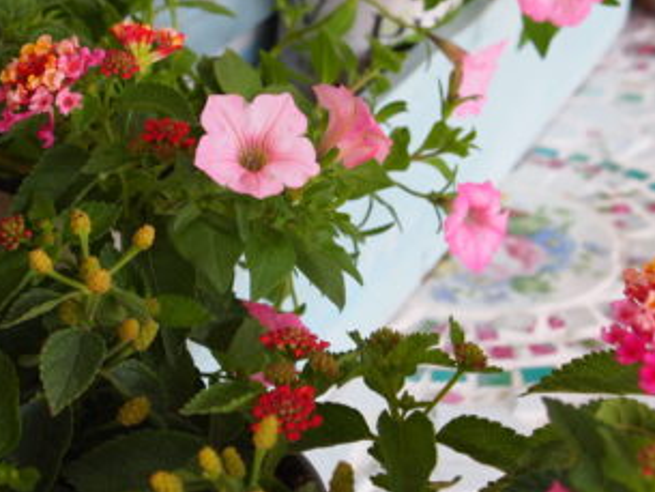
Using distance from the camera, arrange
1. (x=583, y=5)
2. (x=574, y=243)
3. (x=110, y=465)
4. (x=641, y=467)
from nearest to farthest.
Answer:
(x=641, y=467)
(x=110, y=465)
(x=583, y=5)
(x=574, y=243)

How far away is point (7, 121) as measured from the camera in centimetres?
73

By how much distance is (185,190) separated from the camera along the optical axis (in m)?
0.71

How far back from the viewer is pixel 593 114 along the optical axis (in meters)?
1.55

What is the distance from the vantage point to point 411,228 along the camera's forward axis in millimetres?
1126

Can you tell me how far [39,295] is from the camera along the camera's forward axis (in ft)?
2.11

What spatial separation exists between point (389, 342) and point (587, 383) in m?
0.09

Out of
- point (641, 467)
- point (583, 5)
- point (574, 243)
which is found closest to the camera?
point (641, 467)

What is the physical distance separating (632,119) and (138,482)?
1.05 metres

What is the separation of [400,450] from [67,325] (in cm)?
15

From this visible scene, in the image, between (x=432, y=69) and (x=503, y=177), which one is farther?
(x=503, y=177)

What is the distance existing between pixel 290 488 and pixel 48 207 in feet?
0.56

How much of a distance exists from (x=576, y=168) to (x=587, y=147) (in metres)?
0.06

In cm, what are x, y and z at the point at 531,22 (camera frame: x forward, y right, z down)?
(106, 14, -16)

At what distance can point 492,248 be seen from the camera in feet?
2.89

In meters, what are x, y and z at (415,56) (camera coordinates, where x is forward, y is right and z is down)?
(1.11, 0.07, -0.14)

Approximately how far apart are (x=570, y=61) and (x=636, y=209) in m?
0.23

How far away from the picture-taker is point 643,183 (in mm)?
1403

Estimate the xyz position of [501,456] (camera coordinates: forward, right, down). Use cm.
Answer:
(64, 7, 9)

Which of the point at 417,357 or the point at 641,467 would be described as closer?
the point at 641,467

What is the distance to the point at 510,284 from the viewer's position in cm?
121

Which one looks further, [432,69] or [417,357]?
[432,69]

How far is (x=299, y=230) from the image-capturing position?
2.38 ft
